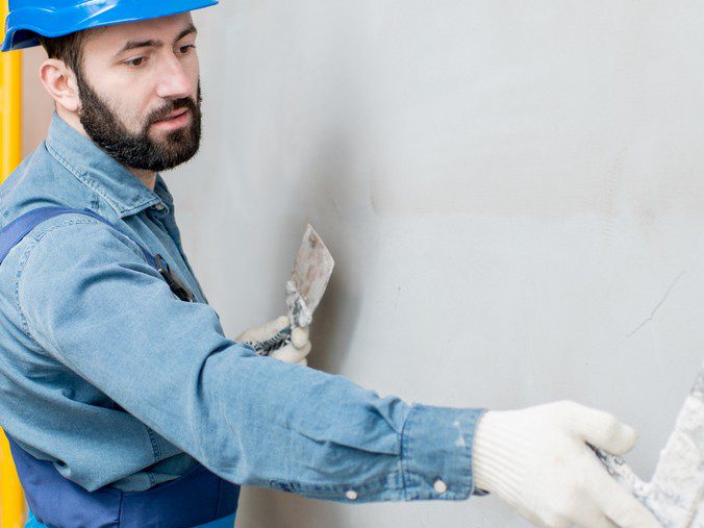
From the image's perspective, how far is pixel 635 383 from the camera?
1220 millimetres

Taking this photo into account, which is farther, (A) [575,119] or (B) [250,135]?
(B) [250,135]

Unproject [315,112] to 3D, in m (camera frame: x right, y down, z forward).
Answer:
(-0.05, -0.21, 1.83)

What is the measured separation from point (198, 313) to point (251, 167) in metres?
0.81

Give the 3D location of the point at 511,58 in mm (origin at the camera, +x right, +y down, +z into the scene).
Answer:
(168, -216, 1377)

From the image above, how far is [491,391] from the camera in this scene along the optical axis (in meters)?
1.44

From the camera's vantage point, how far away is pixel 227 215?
217cm

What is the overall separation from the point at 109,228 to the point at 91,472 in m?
0.32

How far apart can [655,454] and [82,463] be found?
0.72 meters

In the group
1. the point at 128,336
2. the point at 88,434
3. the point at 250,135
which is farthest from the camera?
the point at 250,135

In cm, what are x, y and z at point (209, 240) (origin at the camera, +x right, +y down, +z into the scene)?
(-25, -4, 227)

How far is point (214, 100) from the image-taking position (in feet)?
7.23

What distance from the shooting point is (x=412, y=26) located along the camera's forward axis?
61.6 inches

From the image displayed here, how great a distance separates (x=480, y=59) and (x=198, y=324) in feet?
1.45

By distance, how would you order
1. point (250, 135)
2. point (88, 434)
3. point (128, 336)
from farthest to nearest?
point (250, 135) > point (88, 434) > point (128, 336)

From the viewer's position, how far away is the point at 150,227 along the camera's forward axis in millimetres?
1726

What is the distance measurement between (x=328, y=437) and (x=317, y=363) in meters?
0.75

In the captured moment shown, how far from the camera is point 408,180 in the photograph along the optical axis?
158cm

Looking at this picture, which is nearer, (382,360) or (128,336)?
(128,336)

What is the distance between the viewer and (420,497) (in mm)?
1147

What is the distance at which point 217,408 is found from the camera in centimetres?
119

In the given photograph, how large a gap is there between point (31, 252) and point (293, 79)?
0.58 m

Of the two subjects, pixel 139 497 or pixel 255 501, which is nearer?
pixel 139 497
